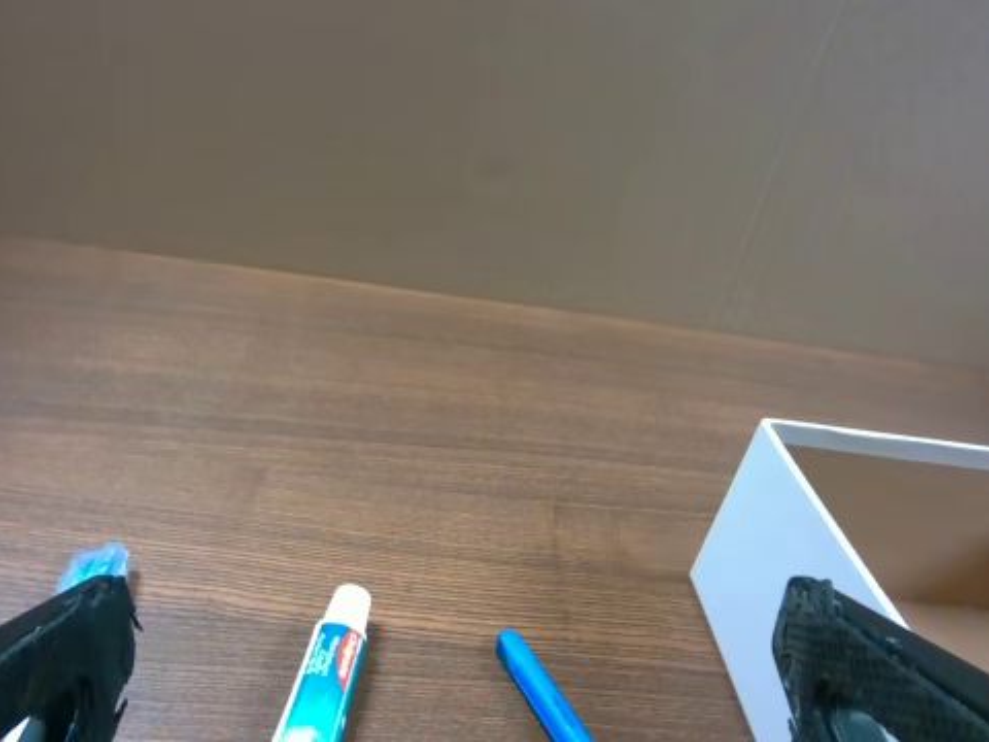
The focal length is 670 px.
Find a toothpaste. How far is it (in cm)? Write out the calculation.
Position in the image: (322, 664)
Opposite edges: (302, 658), (358, 679)
Span in pixels = √((358 - 302)² + (679 - 658)²) = 60 px
True span ≈ 2.3 cm
Distance = focal length × true span / span in pixels = 670 × 2.3 / 60 = 25.7 cm
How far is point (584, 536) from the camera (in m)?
0.36
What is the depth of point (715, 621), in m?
0.32
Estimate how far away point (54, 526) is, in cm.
31.6
